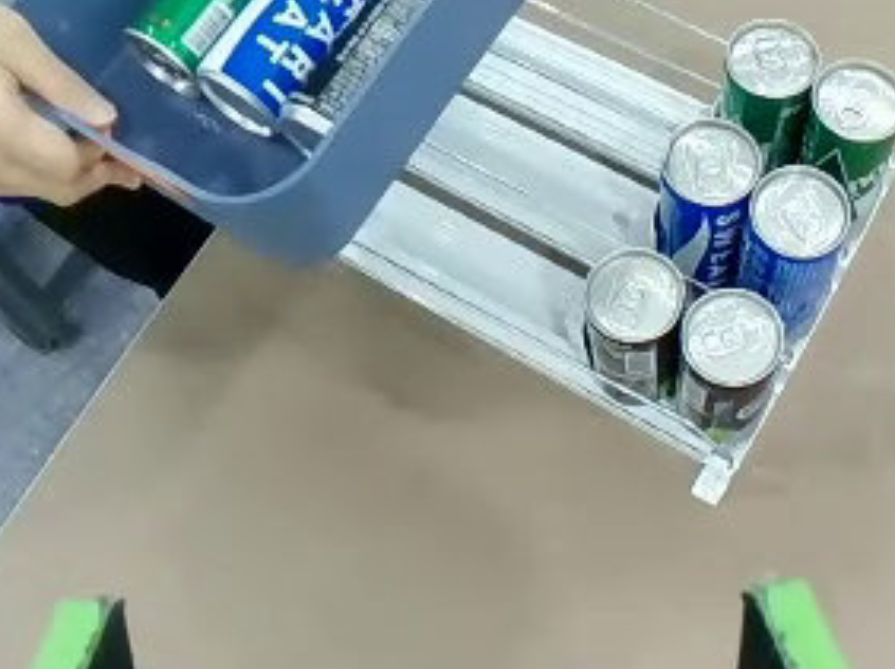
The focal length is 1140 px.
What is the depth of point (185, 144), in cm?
60.5
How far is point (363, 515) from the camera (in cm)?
67.1
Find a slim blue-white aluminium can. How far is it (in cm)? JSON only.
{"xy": [712, 153], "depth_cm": 57.6}
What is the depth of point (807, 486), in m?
0.637
